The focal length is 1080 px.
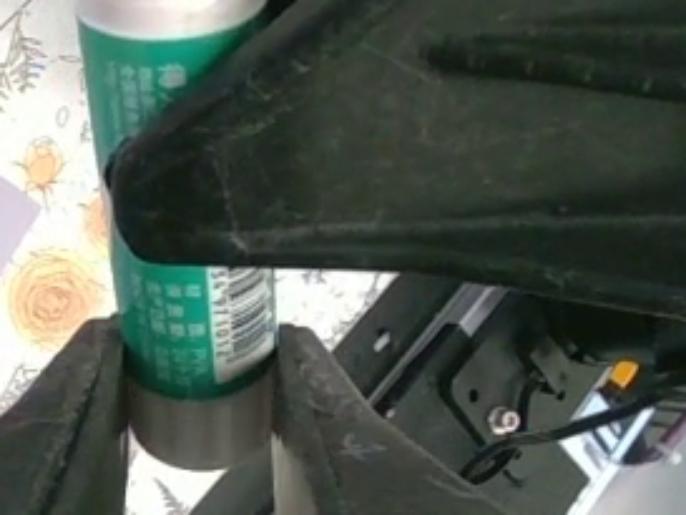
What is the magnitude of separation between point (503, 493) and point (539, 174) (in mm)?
463

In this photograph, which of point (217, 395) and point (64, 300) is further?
point (64, 300)

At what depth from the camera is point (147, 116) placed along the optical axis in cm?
10.6

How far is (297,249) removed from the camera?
110 millimetres

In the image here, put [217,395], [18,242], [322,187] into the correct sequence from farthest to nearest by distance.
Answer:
[18,242]
[217,395]
[322,187]

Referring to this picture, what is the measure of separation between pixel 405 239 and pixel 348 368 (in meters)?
0.40

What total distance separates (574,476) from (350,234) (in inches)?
19.62

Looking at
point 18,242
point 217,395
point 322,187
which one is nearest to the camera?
point 322,187

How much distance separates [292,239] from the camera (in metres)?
0.11

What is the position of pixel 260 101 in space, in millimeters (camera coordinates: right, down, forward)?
(-8, -14, 99)

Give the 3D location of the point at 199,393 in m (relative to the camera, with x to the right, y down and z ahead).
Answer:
(-0.017, 0.016, 0.127)

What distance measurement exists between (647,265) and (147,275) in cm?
5.2

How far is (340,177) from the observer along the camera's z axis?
4.18 inches

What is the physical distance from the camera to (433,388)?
533 mm

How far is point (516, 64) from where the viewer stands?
0.10m

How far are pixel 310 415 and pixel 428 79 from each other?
3.4 centimetres

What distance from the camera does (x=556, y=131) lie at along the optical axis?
10.8 cm

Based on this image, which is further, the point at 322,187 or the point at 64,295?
the point at 64,295

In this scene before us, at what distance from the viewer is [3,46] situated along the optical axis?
419 millimetres

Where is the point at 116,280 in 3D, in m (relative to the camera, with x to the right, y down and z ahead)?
(-0.026, 0.003, 0.123)

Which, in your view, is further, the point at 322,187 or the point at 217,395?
the point at 217,395

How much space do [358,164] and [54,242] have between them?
1.134ft

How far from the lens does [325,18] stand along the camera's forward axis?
97 millimetres
